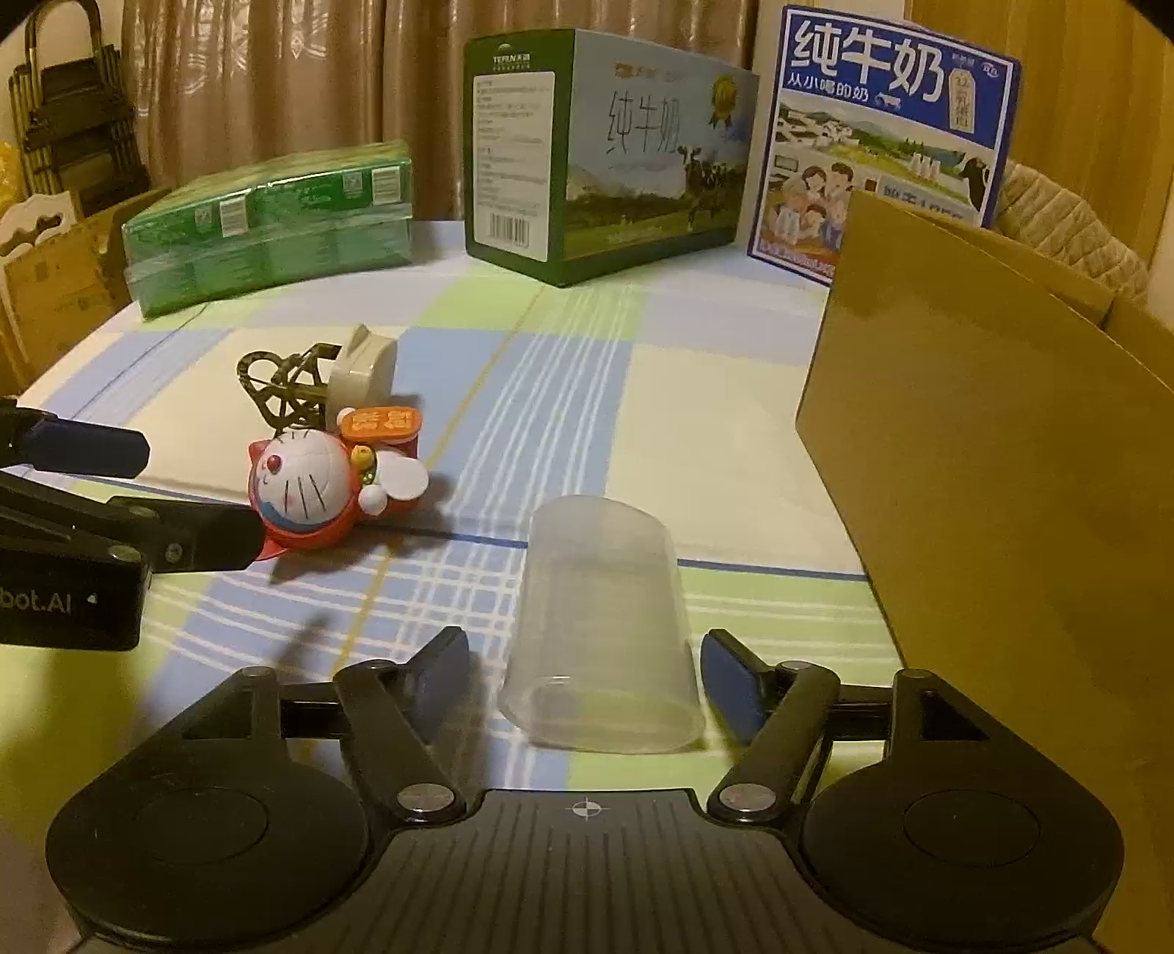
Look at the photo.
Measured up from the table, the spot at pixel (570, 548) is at 0.041 metres.
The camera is 0.149 metres above the table.
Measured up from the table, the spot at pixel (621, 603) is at 0.041 metres.
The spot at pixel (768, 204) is 0.063 metres above the table.
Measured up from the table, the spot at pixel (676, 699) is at 0.038 metres.
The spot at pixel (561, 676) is 0.043 metres above the table.
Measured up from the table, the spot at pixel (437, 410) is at 0.000 metres.
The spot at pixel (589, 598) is 0.042 metres above the table.
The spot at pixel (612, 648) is 0.043 metres above the table.
